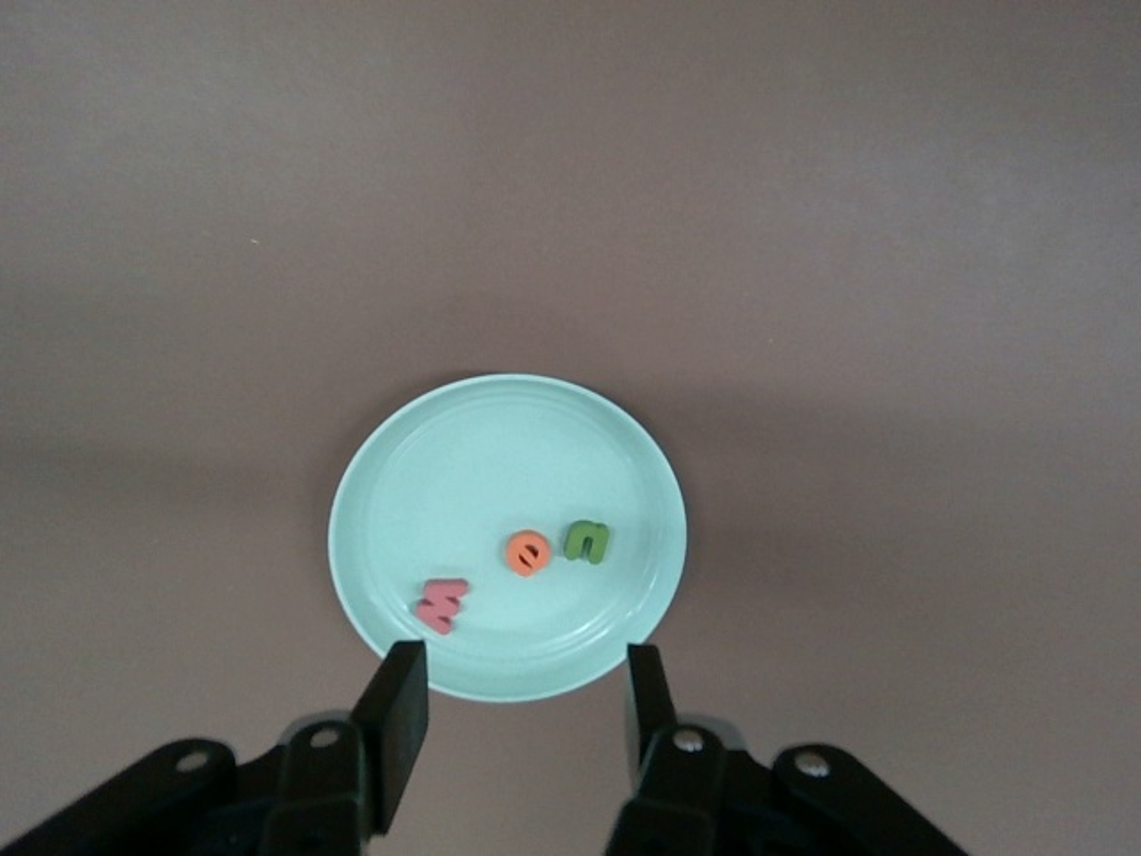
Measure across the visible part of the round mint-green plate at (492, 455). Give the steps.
Actual size ≈ 19.8 cm
Opposite edges: (363, 446), (655, 627)
Size in the image = √((655 − 363)² + (627 − 446)²) = 344 px
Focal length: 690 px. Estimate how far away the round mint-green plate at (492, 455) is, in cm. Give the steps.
Depth = focal length × actual size ÷ size in the image = 690 × 19.8 ÷ 344 = 39.7 cm
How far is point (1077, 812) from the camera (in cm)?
50.8
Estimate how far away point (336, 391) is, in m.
0.378
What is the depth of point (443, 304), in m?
0.371
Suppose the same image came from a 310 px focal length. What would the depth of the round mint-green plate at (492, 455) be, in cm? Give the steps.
Depth = focal length × actual size ÷ size in the image = 310 × 19.8 ÷ 344 = 17.8 cm
